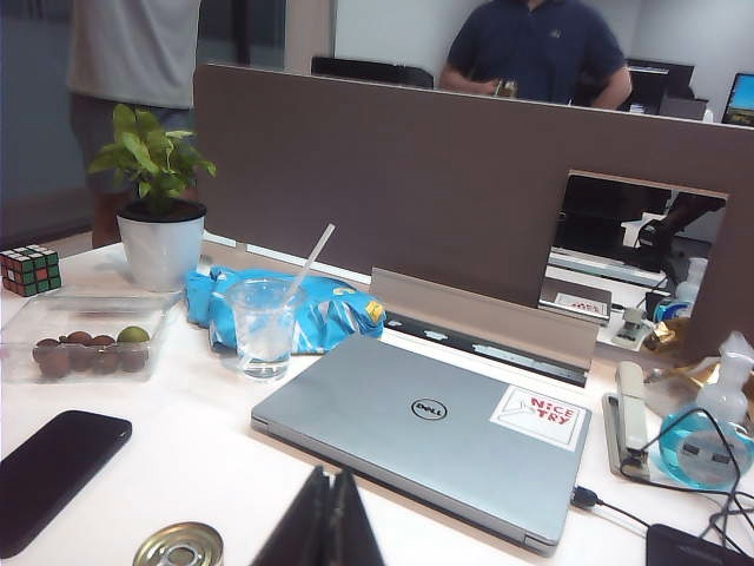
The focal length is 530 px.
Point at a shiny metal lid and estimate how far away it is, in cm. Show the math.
Location: (178, 546)
Endpoints: (141, 544), (223, 544)
Span in the image = 223 - 141 = 82 px
True span ≈ 5.2 cm
Distance from the camera = focal length · true span / span in the image = 530 · 5.2 / 82 = 33.6 cm
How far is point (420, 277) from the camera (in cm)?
92.9
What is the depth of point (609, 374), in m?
0.764
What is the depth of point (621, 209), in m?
0.750
